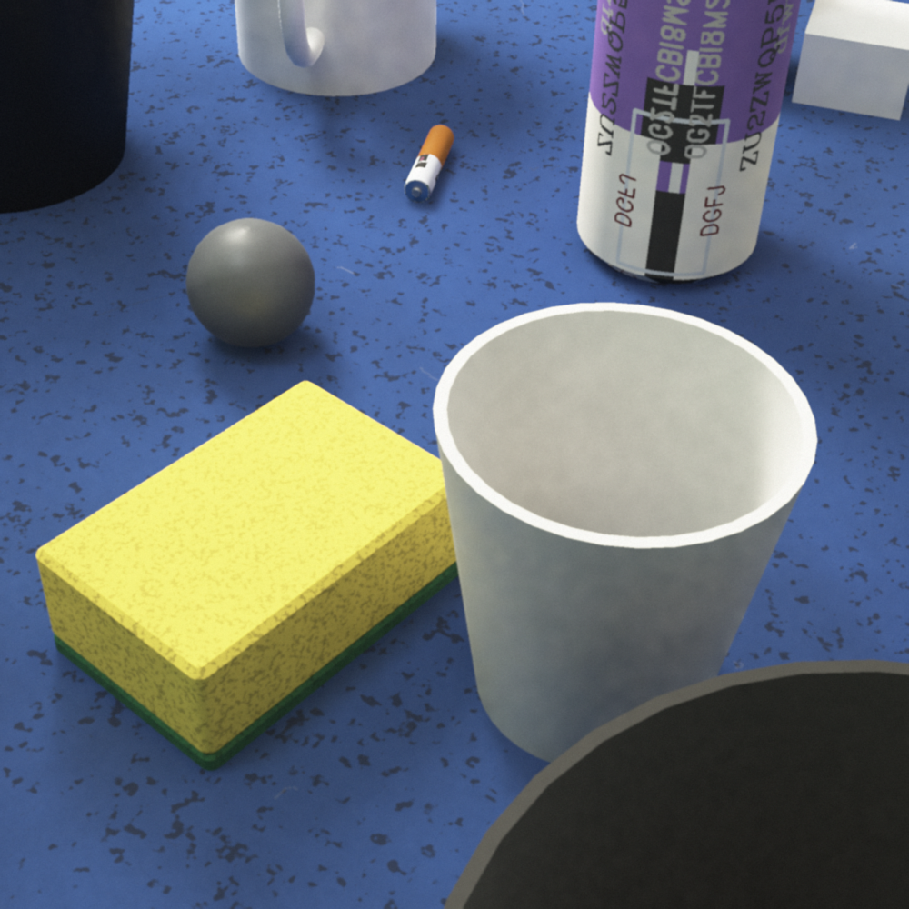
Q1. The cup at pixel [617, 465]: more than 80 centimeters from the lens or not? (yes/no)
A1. No

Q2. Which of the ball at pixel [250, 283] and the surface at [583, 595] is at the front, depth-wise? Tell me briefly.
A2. It's the surface at [583, 595].

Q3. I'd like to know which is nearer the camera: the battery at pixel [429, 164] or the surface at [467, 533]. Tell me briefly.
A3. The surface at [467, 533], it seems.

